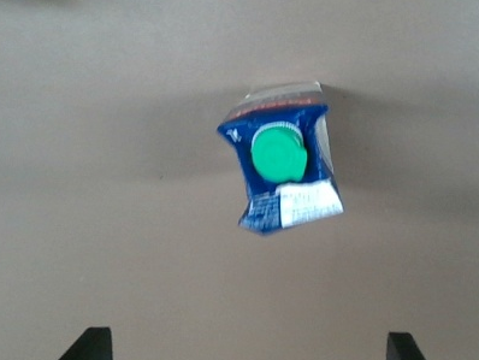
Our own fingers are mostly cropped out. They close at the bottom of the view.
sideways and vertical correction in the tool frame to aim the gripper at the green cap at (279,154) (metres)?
right 0.010 m; up 0.068 m
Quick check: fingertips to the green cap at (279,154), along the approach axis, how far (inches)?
4.5 in
